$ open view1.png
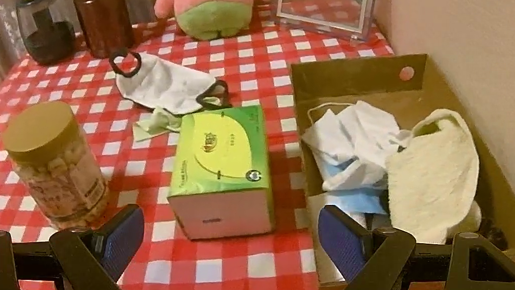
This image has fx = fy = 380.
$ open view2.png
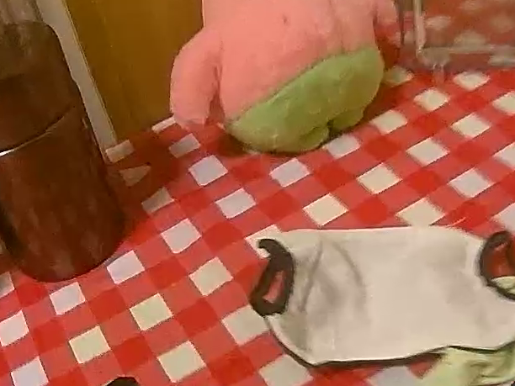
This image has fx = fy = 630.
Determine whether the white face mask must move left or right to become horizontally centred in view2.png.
left
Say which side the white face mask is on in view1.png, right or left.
left
